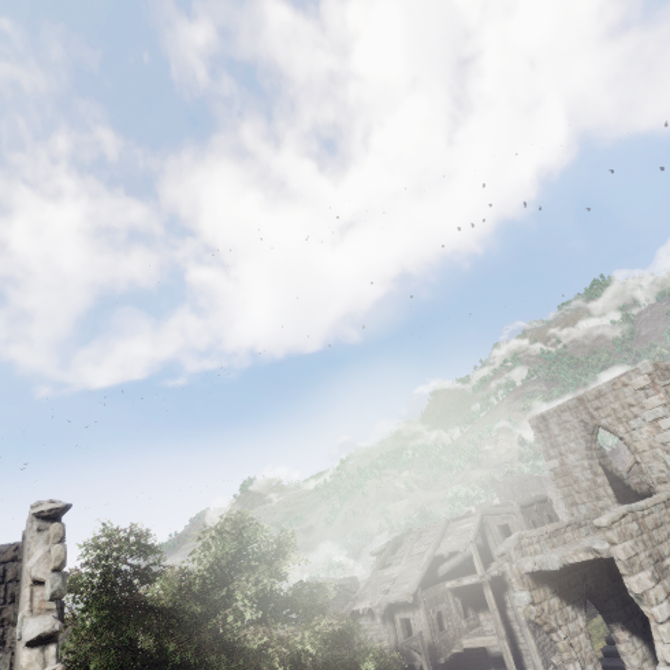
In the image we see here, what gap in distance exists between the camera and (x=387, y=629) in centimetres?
2230

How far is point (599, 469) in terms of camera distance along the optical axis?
17.2m

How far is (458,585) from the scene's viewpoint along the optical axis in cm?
2258

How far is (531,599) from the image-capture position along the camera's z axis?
1330 centimetres

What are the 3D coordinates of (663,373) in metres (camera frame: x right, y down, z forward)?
(12.79, 1.57, 15.91)

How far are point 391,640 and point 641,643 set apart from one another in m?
12.0

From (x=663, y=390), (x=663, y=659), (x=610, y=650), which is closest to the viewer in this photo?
(x=663, y=659)

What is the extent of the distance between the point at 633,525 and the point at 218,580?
13392 mm

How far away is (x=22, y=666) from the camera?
21.1 ft

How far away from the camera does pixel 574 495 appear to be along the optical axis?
17.9 m

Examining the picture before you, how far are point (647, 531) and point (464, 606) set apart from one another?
47.9ft

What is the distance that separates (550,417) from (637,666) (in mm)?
9285

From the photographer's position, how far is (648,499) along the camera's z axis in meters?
13.6

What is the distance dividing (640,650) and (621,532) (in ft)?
19.8

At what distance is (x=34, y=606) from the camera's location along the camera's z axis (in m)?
6.90

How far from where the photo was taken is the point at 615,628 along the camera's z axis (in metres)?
14.3

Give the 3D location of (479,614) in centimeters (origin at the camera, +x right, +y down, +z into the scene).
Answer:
(829, 1597, 2365)

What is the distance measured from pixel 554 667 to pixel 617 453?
135 ft

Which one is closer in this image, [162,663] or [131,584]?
[162,663]

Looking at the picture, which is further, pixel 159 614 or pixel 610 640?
pixel 610 640

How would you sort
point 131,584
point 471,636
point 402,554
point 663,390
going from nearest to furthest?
1. point 131,584
2. point 663,390
3. point 471,636
4. point 402,554

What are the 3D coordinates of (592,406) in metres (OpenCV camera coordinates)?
(10.92, 3.09, 17.47)

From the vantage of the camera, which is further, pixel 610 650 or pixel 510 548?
pixel 610 650
